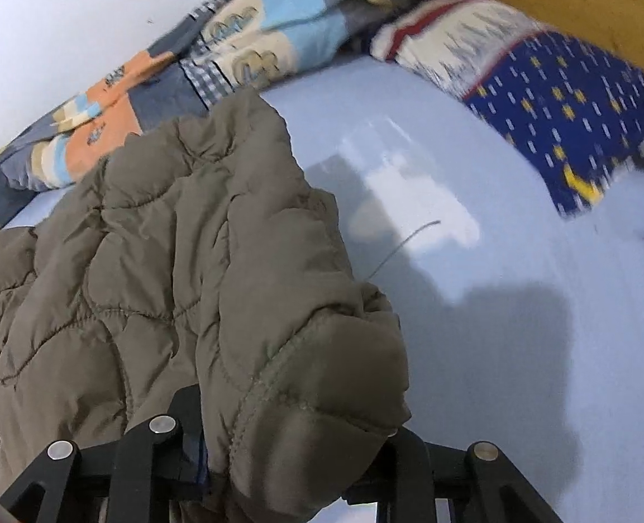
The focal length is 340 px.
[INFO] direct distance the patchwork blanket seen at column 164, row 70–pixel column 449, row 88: 53.8cm.
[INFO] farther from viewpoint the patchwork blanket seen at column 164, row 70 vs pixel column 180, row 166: The patchwork blanket seen at column 164, row 70.
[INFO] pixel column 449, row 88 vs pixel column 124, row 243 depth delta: 31.0cm.
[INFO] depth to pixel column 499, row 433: 18.6cm.
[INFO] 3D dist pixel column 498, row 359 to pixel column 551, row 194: 21.3cm.
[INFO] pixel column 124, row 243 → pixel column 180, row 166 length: 6.5cm.
